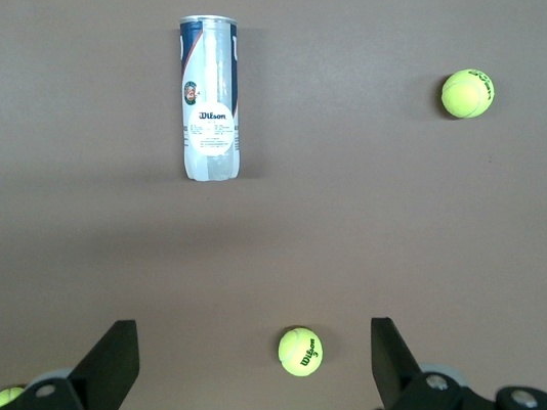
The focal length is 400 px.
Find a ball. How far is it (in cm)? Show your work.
Position in the image: (300, 347)
Edges: (300, 327), (300, 375)
Span in pixels = 375 - 327 = 48 px
Real span ≈ 6.8 cm
Depth = focal length * real span / span in pixels = 400 * 6.8 / 48 = 56.7 cm
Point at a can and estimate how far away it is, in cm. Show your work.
Position in the image: (209, 36)
Edges: (208, 15), (211, 180)
Span in pixels = sqrt((211 - 208)^2 + (180 - 15)^2) = 165 px
Real span ≈ 20.7 cm
Depth = focal length * real span / span in pixels = 400 * 20.7 / 165 = 50.2 cm
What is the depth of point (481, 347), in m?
0.65
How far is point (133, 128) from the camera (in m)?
0.58
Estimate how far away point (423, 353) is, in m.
0.65
